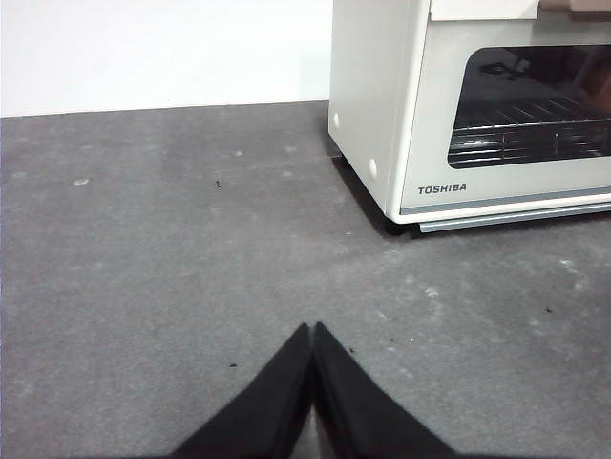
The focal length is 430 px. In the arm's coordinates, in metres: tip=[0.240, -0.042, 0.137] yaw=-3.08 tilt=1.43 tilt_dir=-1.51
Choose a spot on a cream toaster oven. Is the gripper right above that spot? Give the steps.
Cream toaster oven: at (470, 105)
Going straight down, the gripper lands: below the image
Offset right in the image ≈ 0.113 m
Offset up in the image ≈ 0.219 m
Image right, in the arm's axes = (cos(yaw), sin(yaw)) = (cos(-3.08), sin(-3.08)) = (-0.998, -0.062)
Image up, in the arm's axes = (-sin(yaw), cos(yaw)) = (0.062, -0.998)
Move = offset right × image right + offset up × image up = 0.113 × (-0.998, -0.062) + 0.219 × (0.062, -0.998) = (-0.099, -0.226) m
Target = tip + move = (0.240, -0.042) + (-0.099, -0.226) = (0.141, -0.268) m
Distance to move = √((-0.099)² + (-0.226)²) = 0.247 m
Lined up (within 0.02 m)? 0.247 ≥ 0.02, so no
